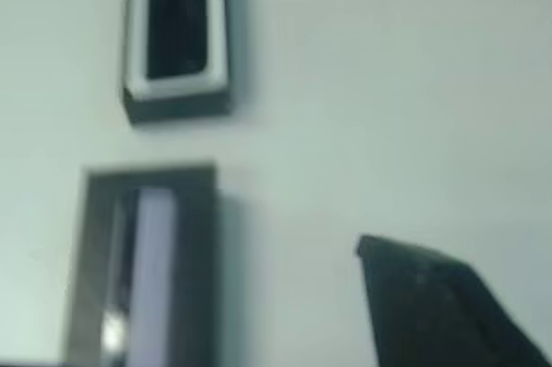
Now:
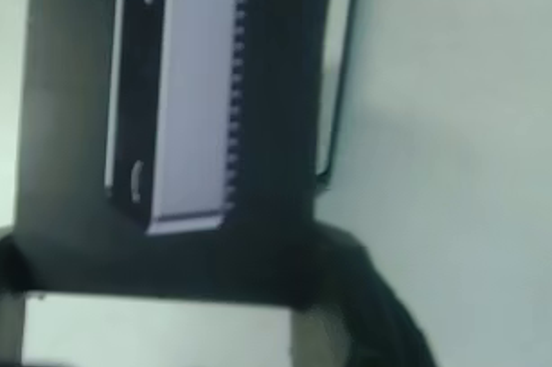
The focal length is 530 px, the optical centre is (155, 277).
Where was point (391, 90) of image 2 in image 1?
[280, 35]
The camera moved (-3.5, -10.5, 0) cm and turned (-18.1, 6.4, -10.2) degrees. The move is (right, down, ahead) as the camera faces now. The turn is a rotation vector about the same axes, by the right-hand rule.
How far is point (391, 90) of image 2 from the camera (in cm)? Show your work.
Match in image 1: (280, 35)
Lens distortion: small
With the camera's turn undone = (280, 35) rotated by (18.1, -6.4, 10.2) degrees = (304, -170)
Disparity in y = -170 - 90 = -260 px
Pixels from centre = -170 - 277 = -447 px
Depth = (focal length * move down - pixels from centre * move ahead) / disparity = (530 * (-10.5) - (-447) * 0) / (-260) = (-5565 - 0) / (-260) = -5565 / (-260) = 21.4 cm
